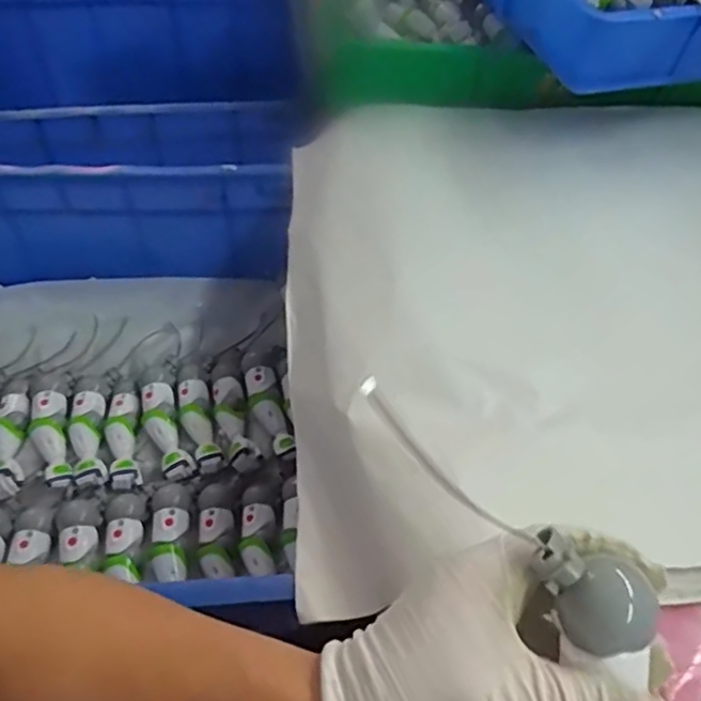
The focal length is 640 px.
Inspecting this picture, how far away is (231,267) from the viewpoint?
0.81m

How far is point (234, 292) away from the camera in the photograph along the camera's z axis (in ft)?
2.63

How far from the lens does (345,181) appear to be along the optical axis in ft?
2.04

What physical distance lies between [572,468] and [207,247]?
52.7 cm

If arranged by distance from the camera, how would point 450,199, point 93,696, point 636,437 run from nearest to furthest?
point 93,696, point 636,437, point 450,199

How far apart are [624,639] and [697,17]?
576mm

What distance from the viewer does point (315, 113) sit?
788mm

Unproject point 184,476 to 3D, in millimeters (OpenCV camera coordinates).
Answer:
(-162, 123, 639)

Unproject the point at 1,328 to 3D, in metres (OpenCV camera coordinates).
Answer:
(-0.393, -0.025, 0.742)

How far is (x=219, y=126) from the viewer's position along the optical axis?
0.85 m

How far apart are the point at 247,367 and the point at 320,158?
0.23m

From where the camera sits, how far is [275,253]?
796mm

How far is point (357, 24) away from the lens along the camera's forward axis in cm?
81.2

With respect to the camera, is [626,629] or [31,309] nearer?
[626,629]

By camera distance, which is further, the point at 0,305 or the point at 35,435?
the point at 0,305

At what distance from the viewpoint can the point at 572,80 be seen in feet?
2.07

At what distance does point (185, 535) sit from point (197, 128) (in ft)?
1.73

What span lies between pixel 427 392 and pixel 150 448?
33.5cm

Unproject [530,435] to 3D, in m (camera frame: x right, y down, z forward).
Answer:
(0.123, 0.058, 0.435)

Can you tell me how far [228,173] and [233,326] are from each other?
176mm

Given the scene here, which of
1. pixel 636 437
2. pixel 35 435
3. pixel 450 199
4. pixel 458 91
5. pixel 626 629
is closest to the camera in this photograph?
pixel 626 629

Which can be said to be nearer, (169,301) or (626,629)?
(626,629)

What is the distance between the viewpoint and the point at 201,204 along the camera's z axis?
0.74m
